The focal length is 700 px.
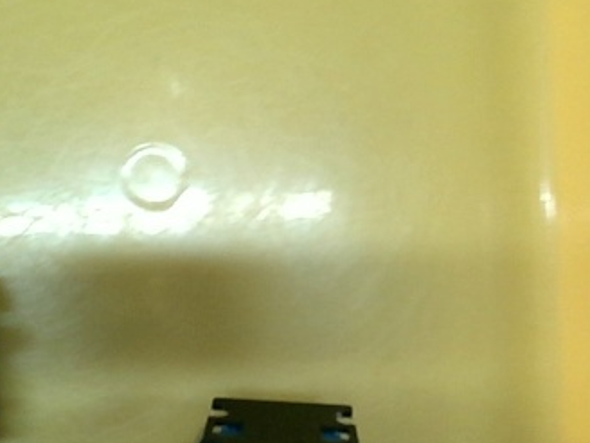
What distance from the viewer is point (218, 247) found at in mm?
181

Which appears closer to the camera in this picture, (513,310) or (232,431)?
(232,431)

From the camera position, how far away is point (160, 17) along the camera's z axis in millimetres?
182

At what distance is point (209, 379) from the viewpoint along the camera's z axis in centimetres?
17.8

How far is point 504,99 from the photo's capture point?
0.638 feet

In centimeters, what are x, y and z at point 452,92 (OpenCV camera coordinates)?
(4.4, -3.5, 19.2)

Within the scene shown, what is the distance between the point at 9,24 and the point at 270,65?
65 mm

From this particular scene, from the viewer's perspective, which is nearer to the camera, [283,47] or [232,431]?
[232,431]

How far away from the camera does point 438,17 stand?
193 mm

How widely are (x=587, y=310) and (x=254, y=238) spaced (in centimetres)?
9.3

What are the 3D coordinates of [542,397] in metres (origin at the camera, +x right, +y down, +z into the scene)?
(0.070, 0.049, 0.191)

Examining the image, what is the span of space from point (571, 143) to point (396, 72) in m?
0.052

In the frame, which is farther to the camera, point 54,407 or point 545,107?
point 545,107

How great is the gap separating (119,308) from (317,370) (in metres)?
0.053

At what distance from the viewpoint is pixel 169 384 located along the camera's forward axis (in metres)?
0.177

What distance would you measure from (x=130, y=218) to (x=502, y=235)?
0.101 metres

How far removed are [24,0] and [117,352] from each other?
0.090 meters

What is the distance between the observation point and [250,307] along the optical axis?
0.594 feet

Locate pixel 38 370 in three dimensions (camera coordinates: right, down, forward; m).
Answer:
(-0.063, 0.037, 0.173)

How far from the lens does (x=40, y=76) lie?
6.96 inches

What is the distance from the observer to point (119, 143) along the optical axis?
17.9 centimetres
